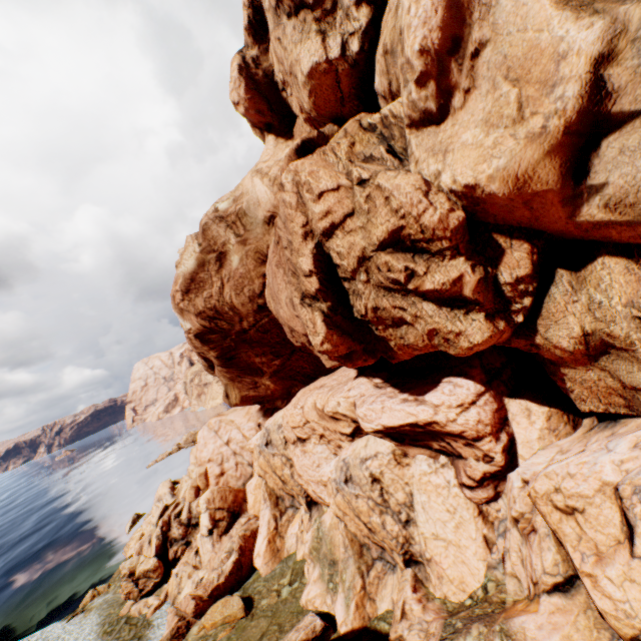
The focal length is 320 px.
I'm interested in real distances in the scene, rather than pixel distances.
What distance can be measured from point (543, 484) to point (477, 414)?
13.3 feet

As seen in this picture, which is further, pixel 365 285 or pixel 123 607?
pixel 123 607

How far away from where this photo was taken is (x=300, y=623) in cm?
1719

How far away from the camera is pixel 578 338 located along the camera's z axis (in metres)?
8.34

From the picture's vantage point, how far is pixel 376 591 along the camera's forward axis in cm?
1650

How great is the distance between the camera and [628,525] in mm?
6621

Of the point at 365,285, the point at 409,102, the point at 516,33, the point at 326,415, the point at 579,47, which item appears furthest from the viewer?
the point at 326,415

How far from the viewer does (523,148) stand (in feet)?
20.9

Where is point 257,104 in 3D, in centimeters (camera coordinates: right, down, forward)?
(-341, -1175, 1745)

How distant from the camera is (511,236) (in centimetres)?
830

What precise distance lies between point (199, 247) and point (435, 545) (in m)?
20.9

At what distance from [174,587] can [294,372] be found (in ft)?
64.4

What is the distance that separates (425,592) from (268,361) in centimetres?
1598

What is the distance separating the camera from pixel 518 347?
35.9ft

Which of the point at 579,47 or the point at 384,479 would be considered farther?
the point at 384,479

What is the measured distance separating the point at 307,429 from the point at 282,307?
9.31m

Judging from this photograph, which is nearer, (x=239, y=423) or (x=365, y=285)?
(x=365, y=285)

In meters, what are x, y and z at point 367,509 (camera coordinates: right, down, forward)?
(2.36, 9.57, 16.25)

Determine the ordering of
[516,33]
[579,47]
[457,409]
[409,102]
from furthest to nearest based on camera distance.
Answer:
[457,409], [409,102], [516,33], [579,47]

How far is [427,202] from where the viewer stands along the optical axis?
25.5 ft

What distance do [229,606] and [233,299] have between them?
20236mm

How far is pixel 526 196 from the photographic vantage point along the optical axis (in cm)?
695

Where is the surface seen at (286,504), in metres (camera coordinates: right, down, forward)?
(-2.84, 15.55, 27.11)
